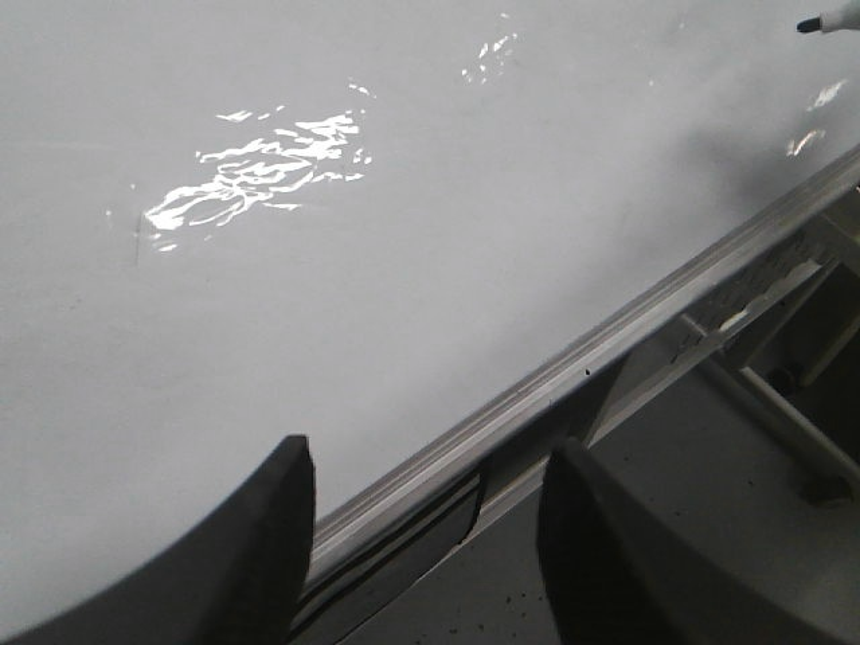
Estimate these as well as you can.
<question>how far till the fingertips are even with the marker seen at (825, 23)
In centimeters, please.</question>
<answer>15.7 cm</answer>
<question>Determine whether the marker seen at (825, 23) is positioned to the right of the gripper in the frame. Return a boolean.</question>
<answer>true</answer>
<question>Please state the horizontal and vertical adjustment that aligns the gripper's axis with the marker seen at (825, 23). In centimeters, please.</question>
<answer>right by 14.3 cm, up by 7.9 cm</answer>
